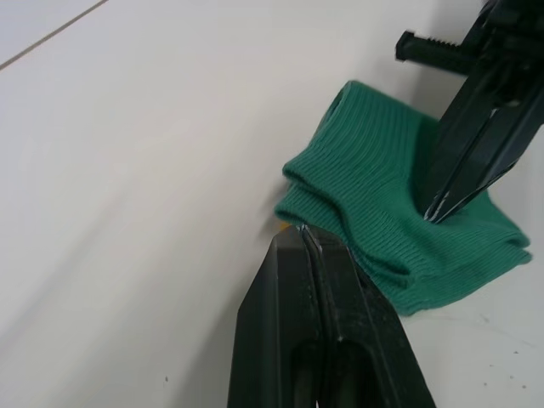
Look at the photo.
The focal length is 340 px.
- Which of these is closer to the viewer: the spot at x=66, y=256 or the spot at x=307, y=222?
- The spot at x=307, y=222.
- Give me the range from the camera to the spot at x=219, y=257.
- 0.147m.
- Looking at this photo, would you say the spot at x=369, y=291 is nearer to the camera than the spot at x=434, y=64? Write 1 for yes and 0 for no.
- 1
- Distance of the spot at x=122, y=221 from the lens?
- 0.156m.
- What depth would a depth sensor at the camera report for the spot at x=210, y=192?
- 0.165m.
